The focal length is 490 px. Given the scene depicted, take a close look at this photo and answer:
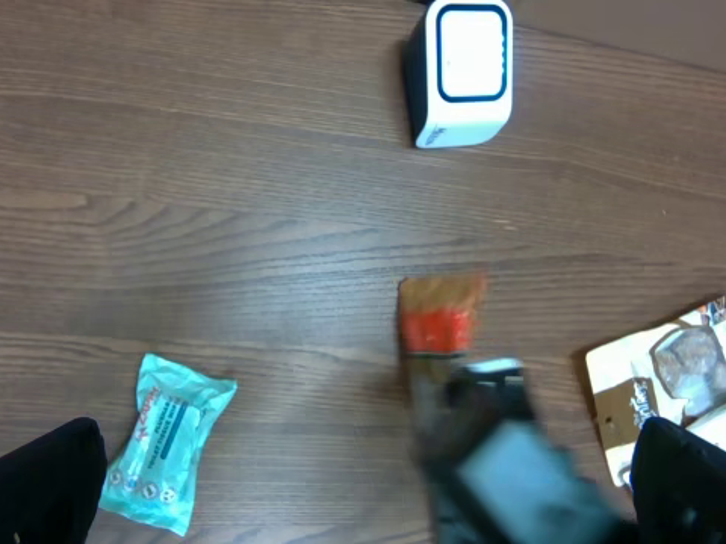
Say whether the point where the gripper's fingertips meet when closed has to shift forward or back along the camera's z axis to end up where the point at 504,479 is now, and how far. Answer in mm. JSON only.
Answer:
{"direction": "forward", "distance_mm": 112}

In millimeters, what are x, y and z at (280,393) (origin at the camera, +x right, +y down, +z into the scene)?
(-77, 113, 454)

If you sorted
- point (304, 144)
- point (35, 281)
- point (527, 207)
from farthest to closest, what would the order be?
point (527, 207), point (304, 144), point (35, 281)

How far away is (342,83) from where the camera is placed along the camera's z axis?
50.2 centimetres

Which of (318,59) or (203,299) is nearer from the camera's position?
(203,299)

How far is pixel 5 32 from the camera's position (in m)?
0.43

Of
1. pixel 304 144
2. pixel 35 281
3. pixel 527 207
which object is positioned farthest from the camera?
pixel 527 207

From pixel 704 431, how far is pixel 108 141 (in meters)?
0.64

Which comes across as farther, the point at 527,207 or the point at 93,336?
the point at 527,207

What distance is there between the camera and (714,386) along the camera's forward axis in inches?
20.87

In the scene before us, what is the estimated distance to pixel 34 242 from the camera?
416 mm

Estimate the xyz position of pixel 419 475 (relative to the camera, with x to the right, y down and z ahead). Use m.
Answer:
(0.055, 0.198, 0.478)

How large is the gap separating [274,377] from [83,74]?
326 millimetres

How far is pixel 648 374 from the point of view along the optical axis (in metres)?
0.52

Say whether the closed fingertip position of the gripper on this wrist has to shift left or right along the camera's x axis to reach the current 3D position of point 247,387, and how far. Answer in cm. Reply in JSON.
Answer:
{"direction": "left", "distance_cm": 10.4}

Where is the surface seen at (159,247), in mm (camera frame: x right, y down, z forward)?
(-184, -23, 441)

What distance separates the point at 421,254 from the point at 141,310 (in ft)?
0.89

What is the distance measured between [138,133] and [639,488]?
473 millimetres

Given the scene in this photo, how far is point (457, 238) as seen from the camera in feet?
1.69

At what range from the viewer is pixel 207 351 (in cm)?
44.2

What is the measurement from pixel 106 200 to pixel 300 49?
0.24m

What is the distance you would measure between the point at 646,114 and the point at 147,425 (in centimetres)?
64.1

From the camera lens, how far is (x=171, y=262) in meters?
0.44

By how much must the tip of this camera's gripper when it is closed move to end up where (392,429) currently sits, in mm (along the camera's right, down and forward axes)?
(30, 119, 381)

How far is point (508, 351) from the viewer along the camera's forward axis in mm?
516

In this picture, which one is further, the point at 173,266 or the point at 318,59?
the point at 318,59

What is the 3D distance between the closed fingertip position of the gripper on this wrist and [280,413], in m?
0.38
